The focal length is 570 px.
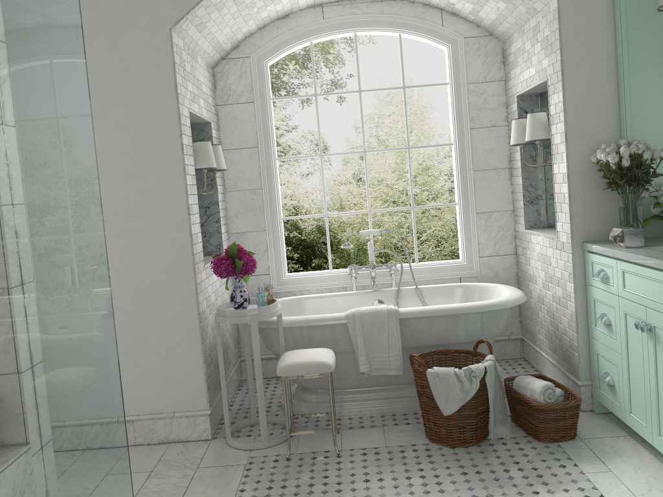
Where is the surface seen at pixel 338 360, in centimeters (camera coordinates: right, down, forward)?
(5, 97, 409)

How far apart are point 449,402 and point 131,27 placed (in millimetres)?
3089

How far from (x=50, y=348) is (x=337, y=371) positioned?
2.39m

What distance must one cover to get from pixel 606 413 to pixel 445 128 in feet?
22.5

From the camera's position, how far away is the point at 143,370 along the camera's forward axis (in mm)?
3871

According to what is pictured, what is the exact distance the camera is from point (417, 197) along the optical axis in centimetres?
1007

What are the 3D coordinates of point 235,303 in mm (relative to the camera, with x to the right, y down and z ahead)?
(-638, 528, 3809)

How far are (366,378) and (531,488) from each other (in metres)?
1.43

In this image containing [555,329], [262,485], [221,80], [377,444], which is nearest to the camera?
[262,485]

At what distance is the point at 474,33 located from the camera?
4881 mm

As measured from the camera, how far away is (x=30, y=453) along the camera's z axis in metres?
1.87

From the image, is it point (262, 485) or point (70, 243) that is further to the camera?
point (262, 485)

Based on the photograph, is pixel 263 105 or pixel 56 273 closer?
pixel 56 273

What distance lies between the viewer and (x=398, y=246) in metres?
10.1

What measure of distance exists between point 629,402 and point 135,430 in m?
3.13

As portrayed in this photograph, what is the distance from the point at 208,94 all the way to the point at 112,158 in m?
1.18

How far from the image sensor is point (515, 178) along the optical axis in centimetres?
486

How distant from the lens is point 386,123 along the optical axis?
999cm

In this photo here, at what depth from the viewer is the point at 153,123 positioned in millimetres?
3767

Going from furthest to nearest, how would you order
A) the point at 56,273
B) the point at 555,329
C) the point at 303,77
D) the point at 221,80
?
the point at 303,77, the point at 221,80, the point at 555,329, the point at 56,273

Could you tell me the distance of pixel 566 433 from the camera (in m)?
3.52

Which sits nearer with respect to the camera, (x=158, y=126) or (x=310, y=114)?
(x=158, y=126)

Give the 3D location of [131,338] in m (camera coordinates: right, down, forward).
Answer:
(-1.35, 0.77, 3.86)
